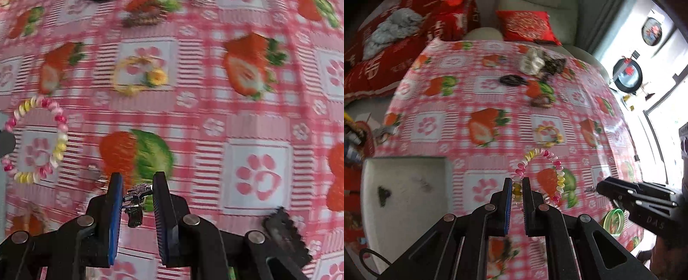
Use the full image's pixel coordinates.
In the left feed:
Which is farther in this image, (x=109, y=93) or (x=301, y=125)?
(x=109, y=93)

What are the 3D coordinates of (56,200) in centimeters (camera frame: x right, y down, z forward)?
(-13.1, 7.3, 21.8)

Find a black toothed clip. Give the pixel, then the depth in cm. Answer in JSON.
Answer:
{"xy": [287, 236], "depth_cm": 17.5}

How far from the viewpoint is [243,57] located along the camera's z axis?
0.736 feet

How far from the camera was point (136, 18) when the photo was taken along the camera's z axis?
24.2 cm

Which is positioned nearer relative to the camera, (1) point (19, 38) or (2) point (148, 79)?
(2) point (148, 79)

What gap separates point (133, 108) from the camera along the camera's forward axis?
0.229m

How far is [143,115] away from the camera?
0.226 meters

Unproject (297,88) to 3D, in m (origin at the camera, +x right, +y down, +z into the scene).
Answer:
(0.143, -0.053, 0.209)

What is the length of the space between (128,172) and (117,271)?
11.1 centimetres

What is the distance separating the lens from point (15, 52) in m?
0.281

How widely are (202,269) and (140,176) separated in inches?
6.44

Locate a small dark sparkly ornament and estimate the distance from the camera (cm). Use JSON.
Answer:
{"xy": [136, 197], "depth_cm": 12.6}

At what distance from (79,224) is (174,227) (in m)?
0.035

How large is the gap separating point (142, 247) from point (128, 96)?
0.162 m

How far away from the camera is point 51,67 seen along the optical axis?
10.15 inches

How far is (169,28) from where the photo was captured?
0.245m

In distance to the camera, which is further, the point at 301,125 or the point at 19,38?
the point at 19,38

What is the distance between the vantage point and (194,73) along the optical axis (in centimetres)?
22.8

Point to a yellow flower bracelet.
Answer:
[138,74]
